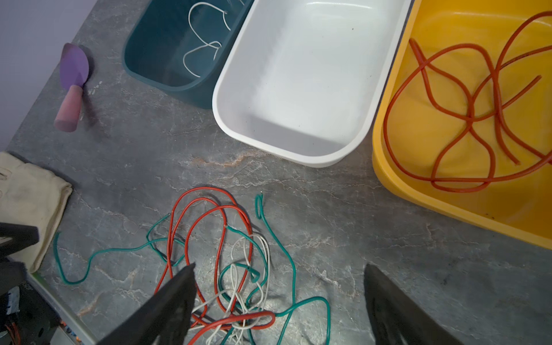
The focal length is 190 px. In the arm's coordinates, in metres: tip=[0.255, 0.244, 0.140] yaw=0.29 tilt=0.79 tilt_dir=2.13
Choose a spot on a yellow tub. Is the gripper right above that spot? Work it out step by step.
Yellow tub: pixel (453, 19)
Where the gripper would land: (306, 249)
Gap right in the picture ≈ 0.183 m
Gap up in the picture ≈ 0.240 m
Picture right, in the arm's axes = (cos(yaw), sin(yaw)) = (cos(0.29), sin(0.29)) = (0.958, 0.286)
Picture up, in the arm's axes = (-sin(yaw), cos(yaw)) = (-0.286, 0.958)
Move = gap right × picture right + gap up × picture up = 0.183 × (0.958, 0.286) + 0.240 × (-0.286, 0.958) = (0.107, 0.282) m
Target = tip + move = (0.255, 0.244) + (0.107, 0.282) = (0.362, 0.526) m
Distance to move = √(0.107² + 0.282²) = 0.302 m
Lined up (within 0.02 m)? 0.302 ≥ 0.02, so no
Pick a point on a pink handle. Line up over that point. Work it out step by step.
Pink handle: pixel (66, 122)
Where the gripper would land: (306, 249)
Gap right in the picture ≈ -0.381 m
Gap up in the picture ≈ 0.176 m
Picture right, in the arm's axes = (cos(yaw), sin(yaw)) = (cos(0.29), sin(0.29)) = (0.958, 0.286)
Picture up, in the arm's axes = (-sin(yaw), cos(yaw)) = (-0.286, 0.958)
Move = gap right × picture right + gap up × picture up = -0.381 × (0.958, 0.286) + 0.176 × (-0.286, 0.958) = (-0.415, 0.060) m
Target = tip + move = (0.255, 0.244) + (-0.415, 0.060) = (-0.160, 0.304) m
Distance to move = √((-0.415)² + 0.060²) = 0.419 m
Lined up before the move (within 0.02 m)? 0.419 ≥ 0.02, so no
